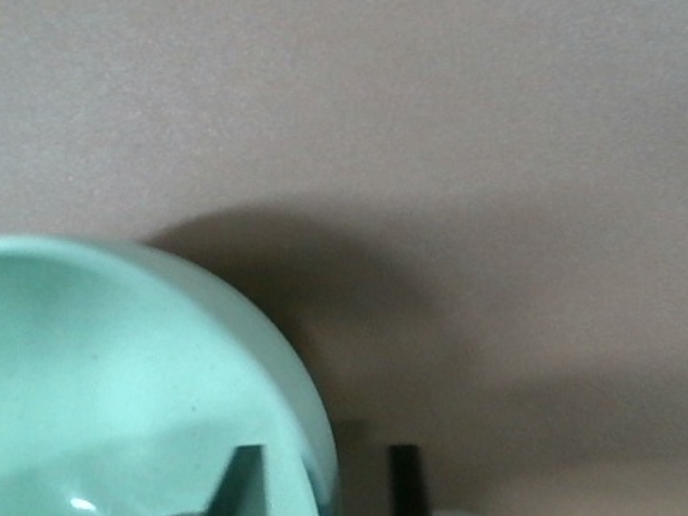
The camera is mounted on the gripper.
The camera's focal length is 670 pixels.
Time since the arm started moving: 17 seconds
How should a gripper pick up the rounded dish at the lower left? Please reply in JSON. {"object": "rounded dish", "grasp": "pinch the rim with one finger inside and one outside", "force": "gentle", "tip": "keep it level while lifting"}
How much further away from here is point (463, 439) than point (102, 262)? 4.4 cm
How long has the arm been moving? 17 seconds
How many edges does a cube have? A cube has 12 edges.
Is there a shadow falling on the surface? Yes, there is a dark shadow on the surface.
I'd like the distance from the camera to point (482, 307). 18.1 cm
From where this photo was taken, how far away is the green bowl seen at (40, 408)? 18.8 cm
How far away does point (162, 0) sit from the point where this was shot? 18.5 cm
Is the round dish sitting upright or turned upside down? Upright
